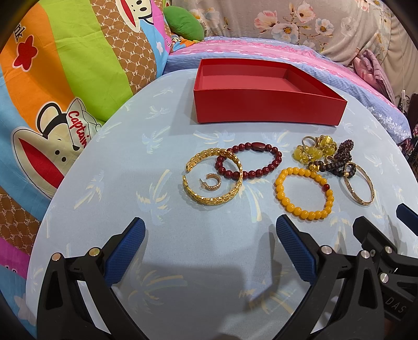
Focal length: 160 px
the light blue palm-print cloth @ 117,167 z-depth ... 17.0 centimeters
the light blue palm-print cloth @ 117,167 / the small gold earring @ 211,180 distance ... 11.4 centimeters
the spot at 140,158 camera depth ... 17.8 centimeters
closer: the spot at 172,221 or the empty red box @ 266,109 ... The spot at 172,221
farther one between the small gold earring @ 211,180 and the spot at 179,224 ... The small gold earring @ 211,180
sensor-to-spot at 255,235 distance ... 11.5 centimeters
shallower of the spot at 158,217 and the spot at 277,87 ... The spot at 158,217
